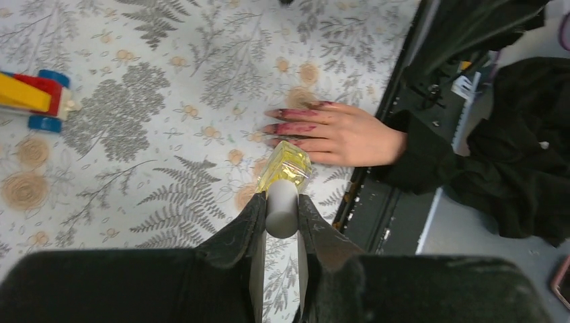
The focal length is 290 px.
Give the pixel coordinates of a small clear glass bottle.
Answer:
(286,166)

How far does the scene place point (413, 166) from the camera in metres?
0.37

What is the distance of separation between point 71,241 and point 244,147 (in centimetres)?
21.4

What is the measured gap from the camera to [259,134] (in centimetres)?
37.2

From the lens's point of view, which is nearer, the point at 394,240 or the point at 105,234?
the point at 105,234

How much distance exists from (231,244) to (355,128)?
30.8 centimetres

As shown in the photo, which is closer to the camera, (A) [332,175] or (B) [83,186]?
(B) [83,186]

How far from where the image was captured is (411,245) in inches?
16.49

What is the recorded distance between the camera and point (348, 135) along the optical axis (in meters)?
0.36

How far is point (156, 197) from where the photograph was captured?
33.3cm

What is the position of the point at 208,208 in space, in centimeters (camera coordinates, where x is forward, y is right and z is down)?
(34.8, -9.3, 5.3)

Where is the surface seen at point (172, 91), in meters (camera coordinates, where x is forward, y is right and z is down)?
(0.347, -0.137, -0.088)

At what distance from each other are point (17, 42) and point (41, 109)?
0.11 m

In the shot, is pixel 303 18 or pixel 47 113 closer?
pixel 47 113

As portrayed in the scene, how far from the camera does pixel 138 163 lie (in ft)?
1.08

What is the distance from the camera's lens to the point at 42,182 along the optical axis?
0.30 metres

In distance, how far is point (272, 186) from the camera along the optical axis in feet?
0.48

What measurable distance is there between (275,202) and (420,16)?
1.544 ft

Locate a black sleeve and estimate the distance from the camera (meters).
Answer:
[423, 156], 0.365 meters
